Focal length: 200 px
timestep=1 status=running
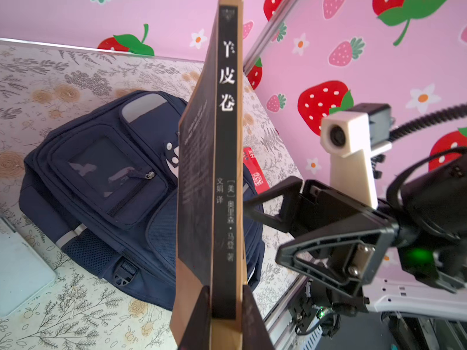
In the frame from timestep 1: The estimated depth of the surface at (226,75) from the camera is 9.0 centimeters.
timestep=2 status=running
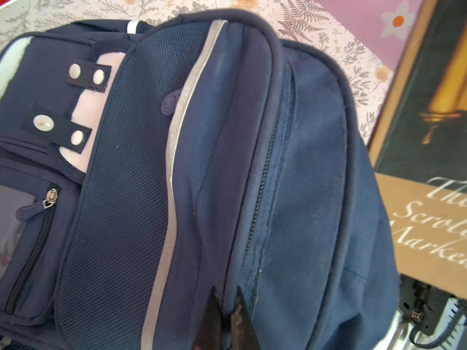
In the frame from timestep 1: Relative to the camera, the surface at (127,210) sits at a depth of 31.3 centimeters.
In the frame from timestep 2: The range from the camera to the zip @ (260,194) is 7.9 centimeters.
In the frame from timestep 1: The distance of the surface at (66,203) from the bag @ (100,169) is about 6.5 centimeters.
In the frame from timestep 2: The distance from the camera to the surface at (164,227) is 12.3 centimeters.
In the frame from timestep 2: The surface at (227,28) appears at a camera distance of 10.7 centimeters.
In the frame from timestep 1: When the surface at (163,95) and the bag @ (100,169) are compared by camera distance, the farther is the surface at (163,95).
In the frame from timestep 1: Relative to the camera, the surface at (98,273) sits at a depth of 27.8 centimeters.
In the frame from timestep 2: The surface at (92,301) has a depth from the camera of 12.5 centimeters.
